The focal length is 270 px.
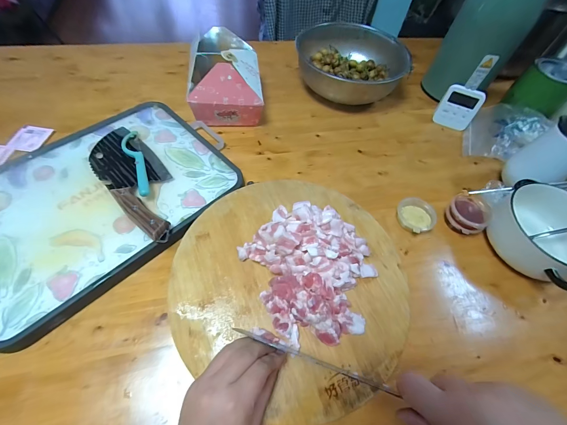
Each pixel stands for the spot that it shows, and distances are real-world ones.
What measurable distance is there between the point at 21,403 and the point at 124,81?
59.5cm

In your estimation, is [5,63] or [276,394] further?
[5,63]

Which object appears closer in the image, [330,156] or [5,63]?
[330,156]

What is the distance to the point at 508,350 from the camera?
36.8 cm

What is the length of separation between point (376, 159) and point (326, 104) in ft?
0.59

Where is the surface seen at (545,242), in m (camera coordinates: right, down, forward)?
(0.437, 0.050, 0.452)

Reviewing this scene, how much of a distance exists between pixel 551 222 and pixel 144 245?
2.137ft

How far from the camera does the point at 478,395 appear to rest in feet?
0.69

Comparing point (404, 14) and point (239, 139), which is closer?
point (239, 139)

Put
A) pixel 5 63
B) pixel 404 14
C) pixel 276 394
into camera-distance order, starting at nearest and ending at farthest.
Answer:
pixel 276 394
pixel 5 63
pixel 404 14

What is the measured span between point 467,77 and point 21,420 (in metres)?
0.91

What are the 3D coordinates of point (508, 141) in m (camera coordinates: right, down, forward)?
(0.459, -0.145, 0.553)

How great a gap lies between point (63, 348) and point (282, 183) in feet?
1.18

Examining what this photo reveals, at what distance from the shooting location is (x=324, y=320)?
325 mm

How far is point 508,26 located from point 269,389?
2.401ft

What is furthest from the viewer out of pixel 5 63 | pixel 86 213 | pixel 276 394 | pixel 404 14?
pixel 404 14

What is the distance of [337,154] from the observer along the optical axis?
1.774 ft

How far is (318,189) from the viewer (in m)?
0.45

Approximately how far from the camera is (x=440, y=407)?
215mm

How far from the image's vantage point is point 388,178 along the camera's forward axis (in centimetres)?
51.4

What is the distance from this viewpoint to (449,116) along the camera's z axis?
60.2 cm

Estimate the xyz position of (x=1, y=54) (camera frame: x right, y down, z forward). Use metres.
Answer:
(-0.650, -0.366, 0.627)

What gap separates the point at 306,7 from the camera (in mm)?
1618
